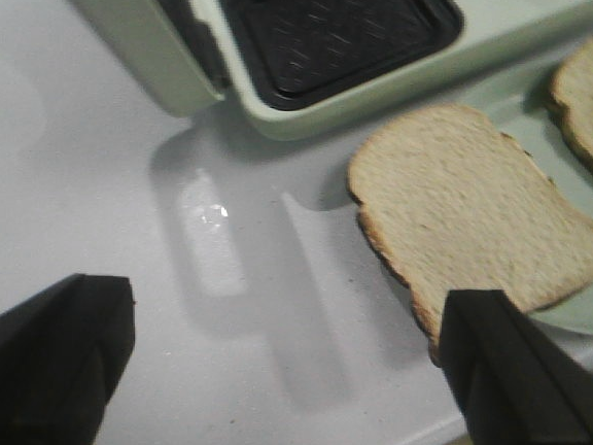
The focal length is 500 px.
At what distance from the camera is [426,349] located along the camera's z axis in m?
0.290

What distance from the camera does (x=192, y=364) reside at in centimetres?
30.7

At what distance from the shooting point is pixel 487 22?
310 millimetres

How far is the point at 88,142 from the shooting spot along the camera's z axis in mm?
397

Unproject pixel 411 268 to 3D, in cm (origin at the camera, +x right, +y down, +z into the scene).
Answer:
(6.1, 2.4, 27.2)

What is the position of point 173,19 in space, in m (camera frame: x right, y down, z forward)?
(-0.056, -0.092, 0.227)

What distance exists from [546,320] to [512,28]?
174 mm

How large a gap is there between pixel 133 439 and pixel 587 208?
297mm

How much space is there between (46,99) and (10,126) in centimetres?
3.6

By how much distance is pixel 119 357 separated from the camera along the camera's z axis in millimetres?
99

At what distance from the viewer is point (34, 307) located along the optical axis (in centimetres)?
9.0

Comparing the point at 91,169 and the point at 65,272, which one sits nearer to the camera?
the point at 65,272

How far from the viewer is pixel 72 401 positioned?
0.076 meters

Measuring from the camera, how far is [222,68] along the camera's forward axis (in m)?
0.317

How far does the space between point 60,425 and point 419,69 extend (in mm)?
286

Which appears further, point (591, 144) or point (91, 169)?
point (91, 169)

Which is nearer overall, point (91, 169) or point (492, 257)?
point (492, 257)

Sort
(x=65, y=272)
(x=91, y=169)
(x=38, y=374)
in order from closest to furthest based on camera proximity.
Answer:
(x=38, y=374) → (x=65, y=272) → (x=91, y=169)

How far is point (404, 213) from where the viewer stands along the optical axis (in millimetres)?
287

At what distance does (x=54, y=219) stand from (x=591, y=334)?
1.159 feet

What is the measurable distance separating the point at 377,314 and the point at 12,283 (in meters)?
0.248

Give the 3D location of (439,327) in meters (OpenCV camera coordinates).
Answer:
(0.071, 0.052, 0.255)

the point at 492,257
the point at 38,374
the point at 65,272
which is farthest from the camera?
the point at 65,272
